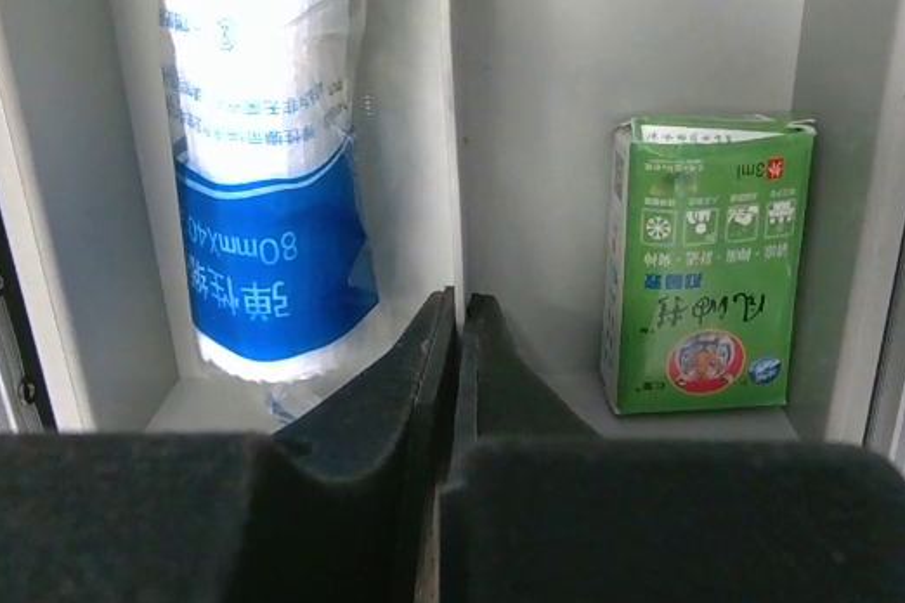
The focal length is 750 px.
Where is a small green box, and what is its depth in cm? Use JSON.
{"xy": [709, 177], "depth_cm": 13.3}
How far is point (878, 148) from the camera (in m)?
0.12
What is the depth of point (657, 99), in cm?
14.7
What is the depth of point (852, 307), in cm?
12.9
